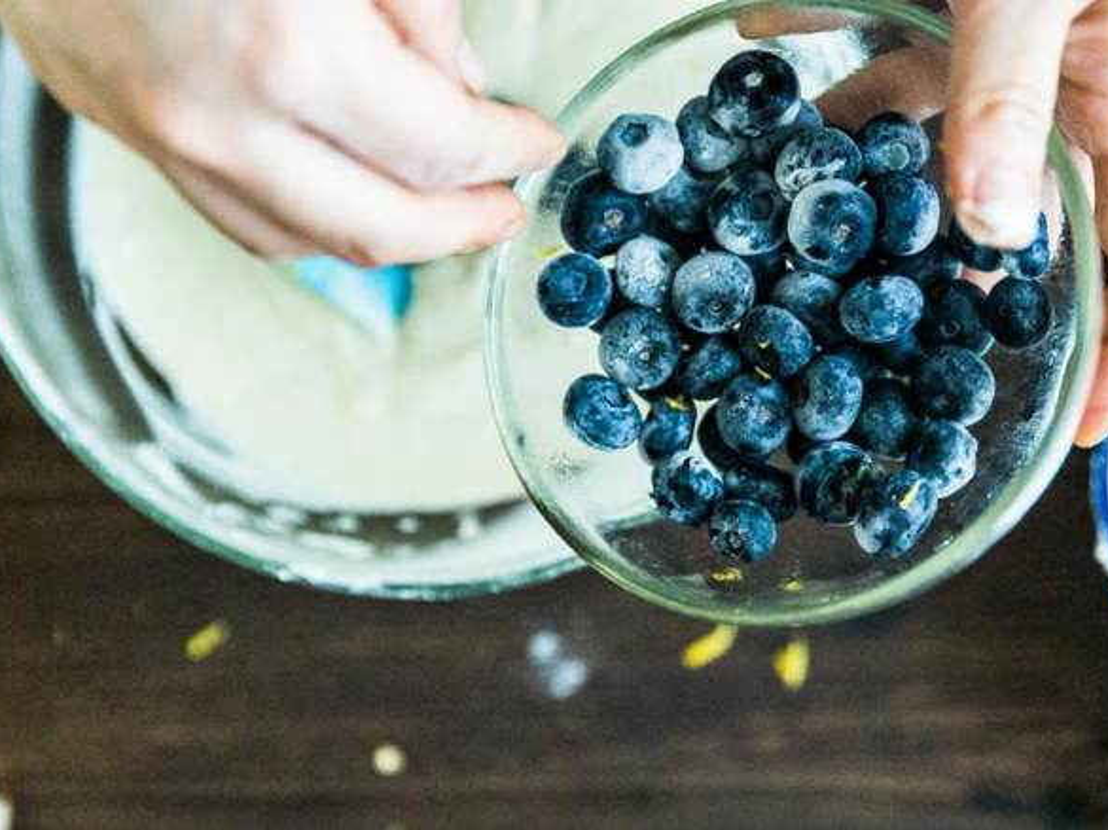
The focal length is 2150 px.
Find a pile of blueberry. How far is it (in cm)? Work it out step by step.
Pixel: (783, 313)
Edge pixels: (608, 127), (949, 495)
Size in pixels = √((949 - 608)² + (495 - 127)²) = 502 px
Real size ≈ 8.3 cm
Distance = focal length × real size / size in pixels = 2150 × 8.3 / 502 = 35.5 cm
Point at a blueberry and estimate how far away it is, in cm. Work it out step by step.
Pixel: (832, 226)
Edge pixels: (815, 270), (849, 184)
Size in pixels = √((849 - 815)² + (270 - 184)²) = 92 px
Real size ≈ 1.5 cm
Distance = focal length × real size / size in pixels = 2150 × 1.5 / 92 = 35.1 cm
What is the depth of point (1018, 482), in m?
0.34
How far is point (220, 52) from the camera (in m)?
0.33
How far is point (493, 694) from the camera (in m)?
0.45
